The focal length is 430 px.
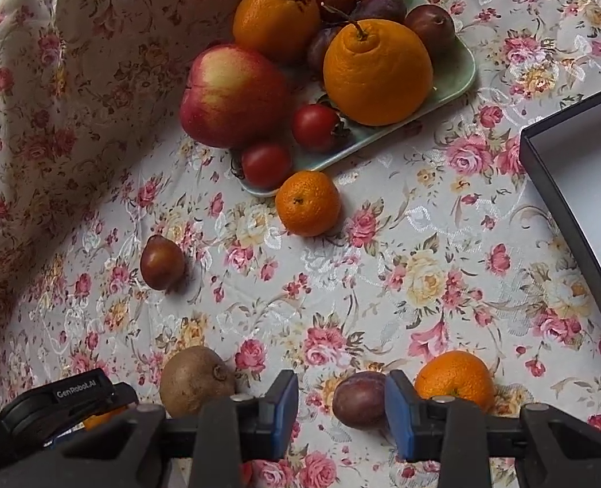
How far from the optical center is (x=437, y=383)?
7.90 inches

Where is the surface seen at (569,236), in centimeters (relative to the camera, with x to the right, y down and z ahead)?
(14.5, -0.6, 20.0)

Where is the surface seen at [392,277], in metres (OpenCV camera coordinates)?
(0.056, 0.020, 0.255)

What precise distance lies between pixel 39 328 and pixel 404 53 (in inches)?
17.17

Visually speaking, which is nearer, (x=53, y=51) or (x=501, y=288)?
(x=501, y=288)

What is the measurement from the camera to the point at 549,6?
0.813 feet

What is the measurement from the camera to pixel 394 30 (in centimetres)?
22.5

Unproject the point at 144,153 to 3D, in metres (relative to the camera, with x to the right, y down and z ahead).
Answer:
(-0.149, -0.087, 0.381)

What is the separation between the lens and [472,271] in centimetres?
23.5

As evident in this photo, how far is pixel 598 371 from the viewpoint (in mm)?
190

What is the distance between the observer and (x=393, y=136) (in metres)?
0.279

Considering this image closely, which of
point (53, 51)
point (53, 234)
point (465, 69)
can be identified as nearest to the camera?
point (465, 69)

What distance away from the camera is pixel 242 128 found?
0.898ft

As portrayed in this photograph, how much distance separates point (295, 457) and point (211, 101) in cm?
23.4

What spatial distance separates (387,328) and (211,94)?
0.599 feet

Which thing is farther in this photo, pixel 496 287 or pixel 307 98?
pixel 307 98

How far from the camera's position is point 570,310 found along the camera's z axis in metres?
0.205

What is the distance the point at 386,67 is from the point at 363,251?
11.3cm

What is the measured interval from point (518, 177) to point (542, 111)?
0.052 metres

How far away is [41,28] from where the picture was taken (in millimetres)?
270

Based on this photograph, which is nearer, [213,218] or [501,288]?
[501,288]

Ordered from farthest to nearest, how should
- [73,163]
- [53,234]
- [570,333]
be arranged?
[53,234]
[73,163]
[570,333]

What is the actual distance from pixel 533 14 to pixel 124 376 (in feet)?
1.432
